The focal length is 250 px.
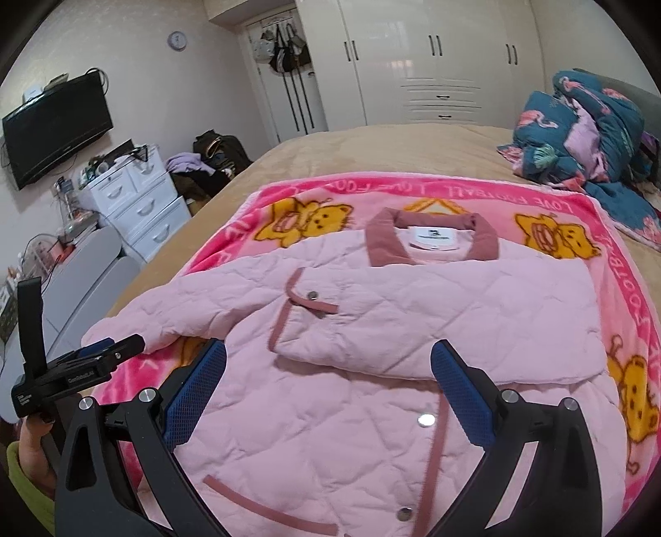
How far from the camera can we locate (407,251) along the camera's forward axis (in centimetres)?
38.7

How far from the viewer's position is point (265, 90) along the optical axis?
2.602m

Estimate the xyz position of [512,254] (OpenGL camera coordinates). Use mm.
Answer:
(301, 29, -338)

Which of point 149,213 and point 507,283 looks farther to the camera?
point 149,213

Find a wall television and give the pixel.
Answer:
(54,129)

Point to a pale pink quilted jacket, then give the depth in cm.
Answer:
[412,297], 28.9 cm

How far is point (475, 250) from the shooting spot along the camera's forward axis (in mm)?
352

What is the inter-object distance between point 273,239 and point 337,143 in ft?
2.849

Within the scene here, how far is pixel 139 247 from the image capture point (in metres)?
1.146

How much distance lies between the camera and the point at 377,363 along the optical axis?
0.244 metres

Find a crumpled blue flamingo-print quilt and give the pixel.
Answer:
(586, 132)

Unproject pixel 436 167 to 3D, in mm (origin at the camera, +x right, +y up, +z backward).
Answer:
(359, 348, -748)

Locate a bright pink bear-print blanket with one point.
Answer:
[570, 206]

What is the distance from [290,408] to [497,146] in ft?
4.036

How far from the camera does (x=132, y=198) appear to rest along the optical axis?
108.4cm

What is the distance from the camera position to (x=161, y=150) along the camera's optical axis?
5.031 feet

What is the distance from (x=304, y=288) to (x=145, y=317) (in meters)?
0.322

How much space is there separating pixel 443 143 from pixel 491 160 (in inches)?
10.73

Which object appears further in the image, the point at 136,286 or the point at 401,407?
the point at 136,286

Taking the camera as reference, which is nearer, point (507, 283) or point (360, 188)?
point (507, 283)

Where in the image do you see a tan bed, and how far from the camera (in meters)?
(372,153), 0.961 meters

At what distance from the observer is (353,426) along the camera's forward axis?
0.216m
